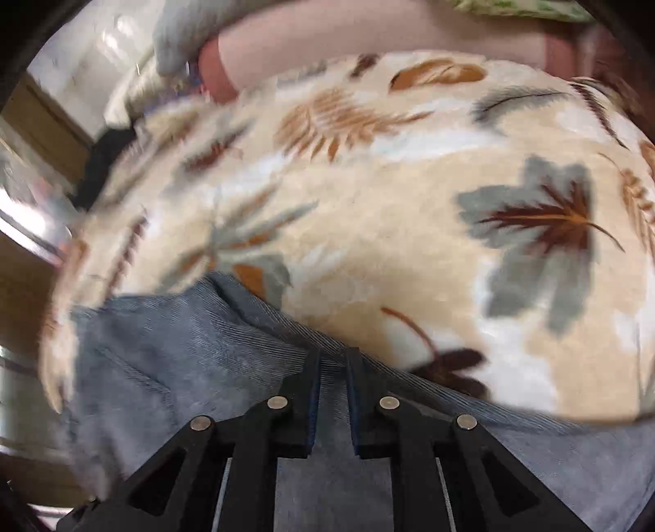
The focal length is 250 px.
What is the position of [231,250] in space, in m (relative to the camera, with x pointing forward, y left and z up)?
(0.188, 0.080, 0.030)

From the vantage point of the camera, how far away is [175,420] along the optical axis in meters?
0.13

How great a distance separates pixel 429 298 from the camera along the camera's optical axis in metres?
0.13

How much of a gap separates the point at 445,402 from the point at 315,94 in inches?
14.18

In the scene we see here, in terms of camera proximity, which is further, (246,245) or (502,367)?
(246,245)

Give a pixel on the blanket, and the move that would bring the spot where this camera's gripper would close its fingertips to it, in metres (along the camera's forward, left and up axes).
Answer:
[389,204], offset (0.030, -0.037, 0.093)

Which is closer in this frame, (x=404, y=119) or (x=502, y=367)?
(x=502, y=367)

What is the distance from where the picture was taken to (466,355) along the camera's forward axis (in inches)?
4.43

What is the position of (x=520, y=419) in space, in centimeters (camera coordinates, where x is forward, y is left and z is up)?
(8.7, -9.5, -6.6)

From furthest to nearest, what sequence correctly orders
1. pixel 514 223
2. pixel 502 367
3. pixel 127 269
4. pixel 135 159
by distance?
pixel 135 159 > pixel 127 269 > pixel 514 223 > pixel 502 367

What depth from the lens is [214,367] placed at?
14.3 cm

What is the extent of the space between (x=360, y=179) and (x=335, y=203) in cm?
2.8

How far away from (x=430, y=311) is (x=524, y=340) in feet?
0.19

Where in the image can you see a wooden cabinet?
(37,122)

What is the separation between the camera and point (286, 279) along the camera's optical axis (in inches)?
6.40

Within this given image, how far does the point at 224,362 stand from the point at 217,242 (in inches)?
4.22

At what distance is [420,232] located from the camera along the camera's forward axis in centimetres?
14.5

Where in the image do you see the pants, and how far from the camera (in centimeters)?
(184, 368), 14.7 centimeters

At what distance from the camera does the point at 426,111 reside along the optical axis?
18.7cm

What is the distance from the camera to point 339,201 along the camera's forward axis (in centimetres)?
17.3
